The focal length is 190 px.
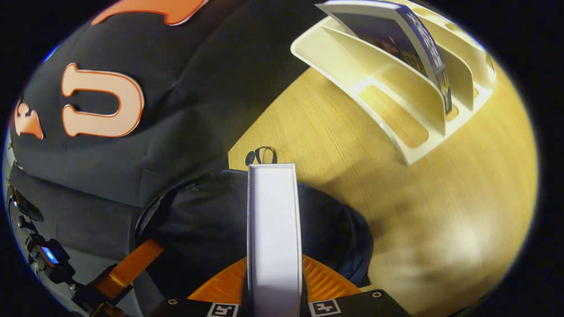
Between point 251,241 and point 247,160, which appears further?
point 247,160

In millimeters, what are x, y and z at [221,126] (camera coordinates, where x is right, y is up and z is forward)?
(-208, 128, 595)

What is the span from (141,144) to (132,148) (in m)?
0.039

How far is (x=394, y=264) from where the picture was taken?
0.709 ft

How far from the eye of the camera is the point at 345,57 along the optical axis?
0.912 ft

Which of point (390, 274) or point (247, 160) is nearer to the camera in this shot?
point (390, 274)

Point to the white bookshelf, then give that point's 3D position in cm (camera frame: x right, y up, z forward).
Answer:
[394, 112], at (22.3, 10.9, 29.8)

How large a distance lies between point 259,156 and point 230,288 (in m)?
0.504

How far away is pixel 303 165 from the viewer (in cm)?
44.2

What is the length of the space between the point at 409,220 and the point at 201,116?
609 millimetres

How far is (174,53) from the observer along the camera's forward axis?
0.309 meters

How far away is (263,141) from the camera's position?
1.936 feet

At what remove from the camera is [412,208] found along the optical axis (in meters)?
0.238

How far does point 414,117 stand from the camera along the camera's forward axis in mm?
266

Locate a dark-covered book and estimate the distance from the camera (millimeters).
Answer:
(273,235), 97 millimeters

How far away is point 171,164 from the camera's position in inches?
23.15

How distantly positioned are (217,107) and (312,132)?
11.79 inches

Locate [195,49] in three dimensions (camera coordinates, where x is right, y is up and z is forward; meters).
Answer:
(-0.197, 0.310, 0.326)

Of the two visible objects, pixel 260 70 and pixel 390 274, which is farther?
pixel 260 70
